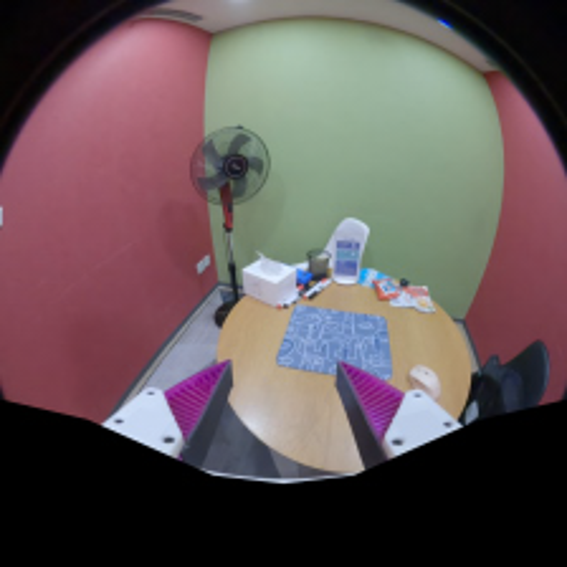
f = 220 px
- Locate a blue patterned mat and estimate the distance from the camera (inches).
- (332, 340), 23.1 inches
- What depth does the camera see the pedestal fan at?
- 39.2 inches, roughly.
- Give the pixel coordinates of a round wooden table.
- (254, 342)
- Point to a white box.
- (267, 277)
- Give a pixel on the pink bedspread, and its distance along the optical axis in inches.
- I can't see the pink bedspread here.
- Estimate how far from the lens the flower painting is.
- No flower painting in view, so I can't say.
